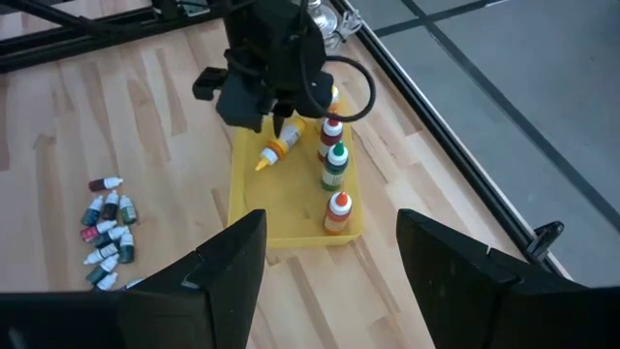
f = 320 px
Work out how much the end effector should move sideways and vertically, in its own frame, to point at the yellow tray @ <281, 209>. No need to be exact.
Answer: Left 2 in / down 7 in
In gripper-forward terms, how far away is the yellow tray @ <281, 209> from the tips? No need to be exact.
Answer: Roughly 14 in
